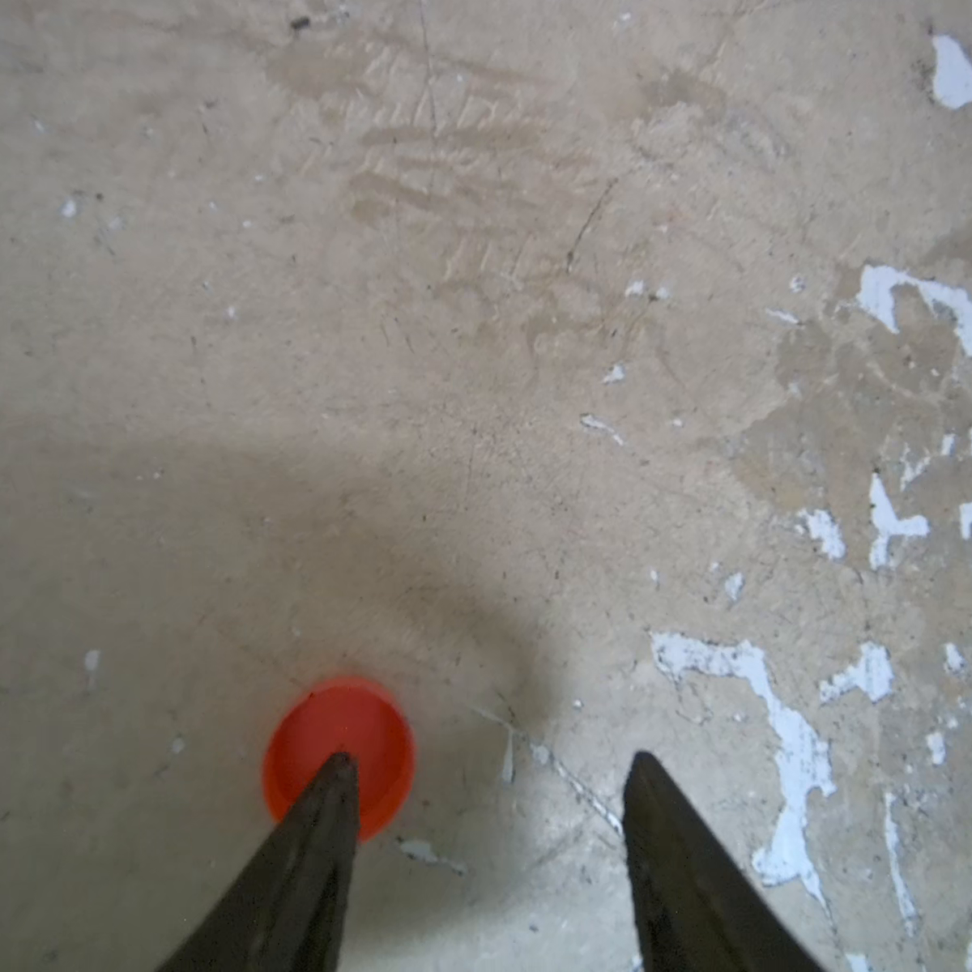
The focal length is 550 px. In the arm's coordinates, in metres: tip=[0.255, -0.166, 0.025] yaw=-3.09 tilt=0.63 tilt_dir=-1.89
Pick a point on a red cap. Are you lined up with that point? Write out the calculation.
Red cap: at (339, 721)
Going straight down, the gripper lands at: (477, 753)
Offset right in the picture ~ -0.027 m
Offset up in the picture ~ 0.008 m
Picture right, in the arm's axes = (cos(yaw), sin(yaw)) = (cos(-3.09), sin(-3.09)) = (-0.999, -0.052)
Picture up, in the arm's axes = (-sin(yaw), cos(yaw)) = (0.052, -0.999)
Move = offset right * picture right + offset up * picture up = -0.027 * (-0.999, -0.052) + 0.008 * (0.052, -0.999) = (0.027, -0.007) m
Goal = tip + move = (0.255, -0.166) + (0.027, -0.007) = (0.282, -0.173) m
Length of the move = sqrt(0.027**2 + (-0.007)**2) = 0.028 m
Lined up (within 0.02 m)? 0.028 >= 0.02, so no
